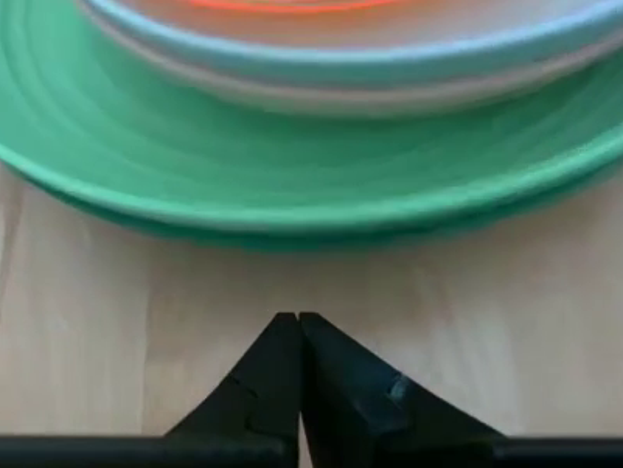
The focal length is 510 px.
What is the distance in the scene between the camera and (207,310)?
0.445 feet

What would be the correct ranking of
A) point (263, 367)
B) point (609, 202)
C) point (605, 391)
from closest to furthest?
point (263, 367), point (605, 391), point (609, 202)

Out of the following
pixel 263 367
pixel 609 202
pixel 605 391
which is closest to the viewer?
pixel 263 367

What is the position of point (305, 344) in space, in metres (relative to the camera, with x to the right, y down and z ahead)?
(-0.001, 0.019, 0.089)

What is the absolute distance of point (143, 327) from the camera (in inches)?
5.28

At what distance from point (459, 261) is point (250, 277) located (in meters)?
0.056

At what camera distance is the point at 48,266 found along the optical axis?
0.144m

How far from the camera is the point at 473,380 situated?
0.125 m

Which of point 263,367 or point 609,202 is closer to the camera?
point 263,367

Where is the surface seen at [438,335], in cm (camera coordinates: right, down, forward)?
(3.1, 2.5, 13.0)

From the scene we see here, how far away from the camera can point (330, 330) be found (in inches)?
3.77

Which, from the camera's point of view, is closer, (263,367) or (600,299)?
(263,367)

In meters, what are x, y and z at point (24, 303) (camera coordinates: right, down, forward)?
(-0.085, 0.021, 0.139)

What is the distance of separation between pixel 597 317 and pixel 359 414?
9.1 centimetres

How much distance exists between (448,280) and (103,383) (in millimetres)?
95

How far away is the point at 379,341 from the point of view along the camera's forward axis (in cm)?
13.0

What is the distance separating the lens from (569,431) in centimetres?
11.9

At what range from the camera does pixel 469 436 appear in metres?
0.059

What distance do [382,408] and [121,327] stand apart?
93 millimetres

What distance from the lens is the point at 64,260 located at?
5.71 inches

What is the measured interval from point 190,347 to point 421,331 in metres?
0.060

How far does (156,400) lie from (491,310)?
0.290ft
